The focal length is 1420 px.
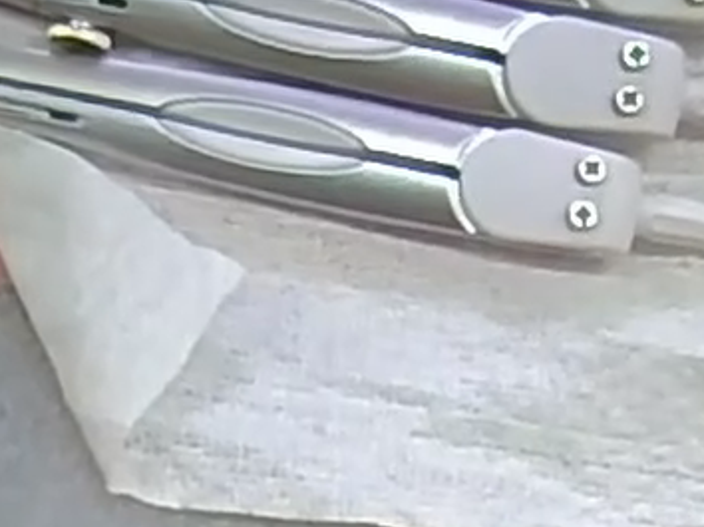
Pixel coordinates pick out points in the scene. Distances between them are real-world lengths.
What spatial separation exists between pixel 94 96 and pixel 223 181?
0.065 feet

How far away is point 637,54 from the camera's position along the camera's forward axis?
183 mm

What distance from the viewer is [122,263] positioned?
172 millimetres

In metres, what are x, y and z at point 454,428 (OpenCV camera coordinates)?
(0.013, 0.021, 0.177)

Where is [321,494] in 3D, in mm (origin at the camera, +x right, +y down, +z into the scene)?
(-4, 27, 165)

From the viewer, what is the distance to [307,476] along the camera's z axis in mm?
166

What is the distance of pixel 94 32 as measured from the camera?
0.609ft

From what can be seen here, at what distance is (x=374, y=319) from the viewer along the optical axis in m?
0.184

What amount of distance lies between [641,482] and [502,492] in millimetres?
20

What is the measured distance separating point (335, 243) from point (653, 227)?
0.042 metres

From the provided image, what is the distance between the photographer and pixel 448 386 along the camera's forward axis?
0.585 ft

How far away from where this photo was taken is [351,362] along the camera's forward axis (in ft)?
0.591

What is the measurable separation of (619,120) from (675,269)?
2.3 cm

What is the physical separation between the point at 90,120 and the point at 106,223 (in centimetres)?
1.7

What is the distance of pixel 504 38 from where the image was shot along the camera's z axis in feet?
0.607

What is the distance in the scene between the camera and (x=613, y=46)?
183 mm

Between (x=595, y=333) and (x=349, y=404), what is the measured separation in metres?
0.034

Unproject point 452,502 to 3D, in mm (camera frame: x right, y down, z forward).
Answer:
(12, 29, 170)
